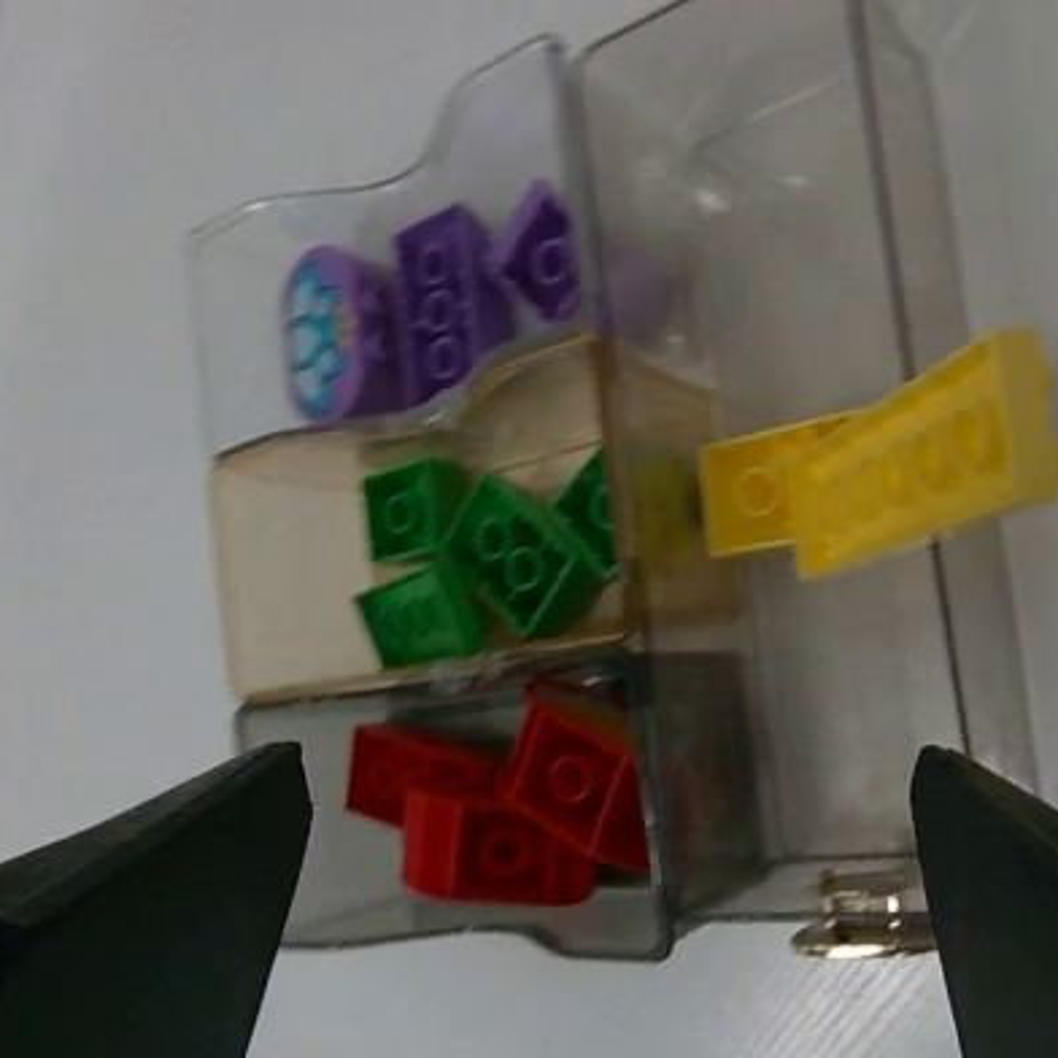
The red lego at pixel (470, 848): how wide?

around 29 mm

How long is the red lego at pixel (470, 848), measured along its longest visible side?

around 57 mm

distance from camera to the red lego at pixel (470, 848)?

around 322 mm

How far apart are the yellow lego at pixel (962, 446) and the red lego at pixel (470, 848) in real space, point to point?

around 192 mm

